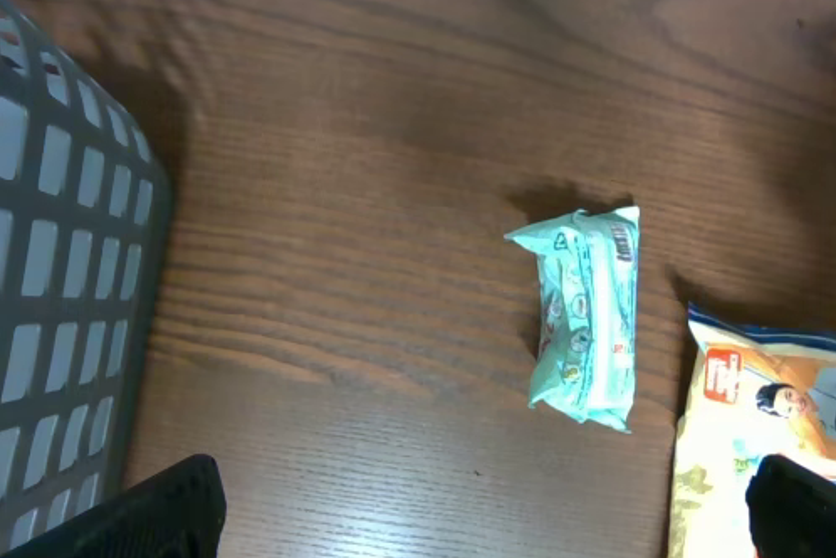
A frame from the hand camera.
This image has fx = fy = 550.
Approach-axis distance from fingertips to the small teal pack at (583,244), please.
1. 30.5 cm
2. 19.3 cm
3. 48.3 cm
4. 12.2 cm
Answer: 2
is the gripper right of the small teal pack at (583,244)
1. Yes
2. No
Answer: 2
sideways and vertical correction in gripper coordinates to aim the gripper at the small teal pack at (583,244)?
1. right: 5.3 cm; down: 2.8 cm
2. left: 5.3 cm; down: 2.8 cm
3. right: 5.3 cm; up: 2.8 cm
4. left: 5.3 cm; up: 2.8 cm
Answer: 1
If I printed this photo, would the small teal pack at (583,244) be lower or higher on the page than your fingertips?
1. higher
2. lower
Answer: 1
